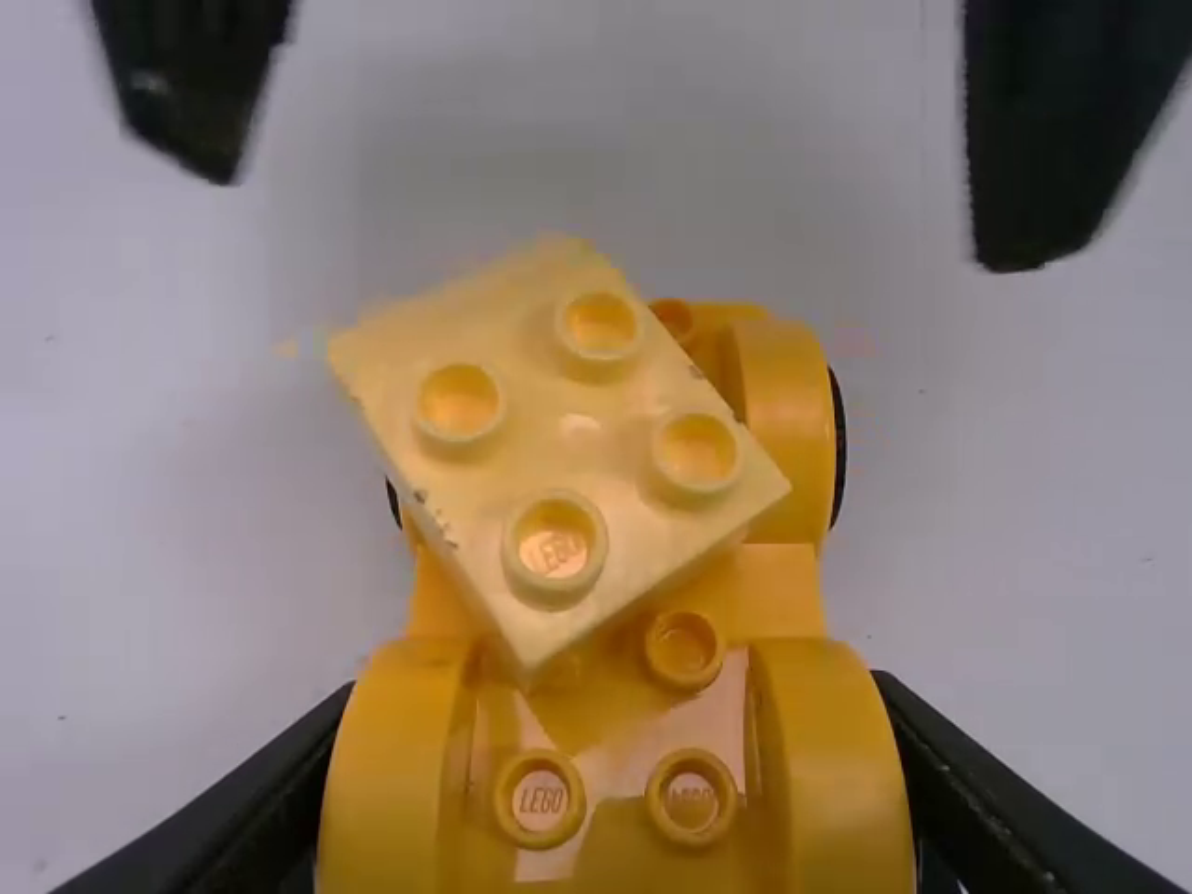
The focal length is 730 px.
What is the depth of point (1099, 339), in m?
0.139
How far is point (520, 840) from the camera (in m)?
0.075
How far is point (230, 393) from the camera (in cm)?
12.9
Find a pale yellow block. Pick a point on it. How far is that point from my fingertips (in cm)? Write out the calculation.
Where the fingertips would meet: at (615, 718), depth ≈ 9.5 cm
Pale yellow block: at (557, 466), depth ≈ 7.2 cm
Forward = object depth - fingertip depth = 7.2 - 9.5 = -2.3 cm
Right of the fingertips ≈ -0.6 cm
Down from the fingertips ≈ -3.3 cm
Total distance = sqrt(forward^2 + right^2 + down^2) = sqrt((-2.3)^2 + (-0.6)^2 + (-3.3)^2) = 4.1 cm
